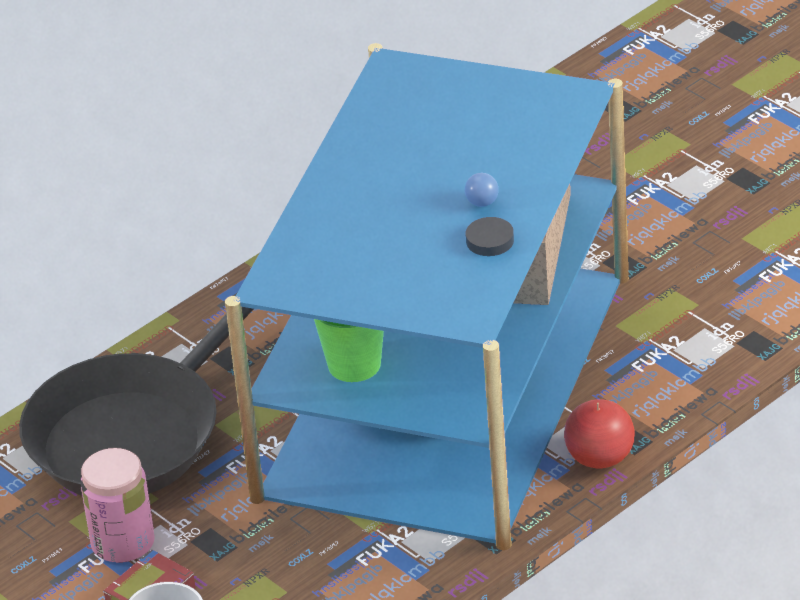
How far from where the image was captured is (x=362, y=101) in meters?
4.399

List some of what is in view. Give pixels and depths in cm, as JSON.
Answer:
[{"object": "pan", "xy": [124, 413], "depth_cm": 445.3}, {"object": "ball", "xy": [481, 189], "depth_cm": 420.0}]

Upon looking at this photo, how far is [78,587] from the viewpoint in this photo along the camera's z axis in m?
4.231

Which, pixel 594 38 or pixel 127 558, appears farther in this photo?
pixel 594 38

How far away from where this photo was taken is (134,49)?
6.417 meters

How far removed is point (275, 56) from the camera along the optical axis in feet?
20.911

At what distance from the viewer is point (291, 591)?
420.3 centimetres

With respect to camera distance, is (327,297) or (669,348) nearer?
(327,297)

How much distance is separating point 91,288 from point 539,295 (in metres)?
1.742

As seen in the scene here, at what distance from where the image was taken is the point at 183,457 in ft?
14.387

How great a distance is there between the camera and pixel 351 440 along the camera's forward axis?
14.388ft

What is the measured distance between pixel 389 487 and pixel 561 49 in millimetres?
2143

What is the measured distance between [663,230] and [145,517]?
2.760 feet

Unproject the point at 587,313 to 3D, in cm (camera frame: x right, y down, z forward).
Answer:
(23.5, 1.7, 453.7)

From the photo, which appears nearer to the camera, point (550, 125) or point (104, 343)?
point (550, 125)

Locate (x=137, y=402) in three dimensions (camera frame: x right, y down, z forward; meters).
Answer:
(-0.324, 0.126, 4.467)

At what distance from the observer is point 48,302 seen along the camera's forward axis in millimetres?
5898

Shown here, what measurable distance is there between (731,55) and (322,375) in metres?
0.974
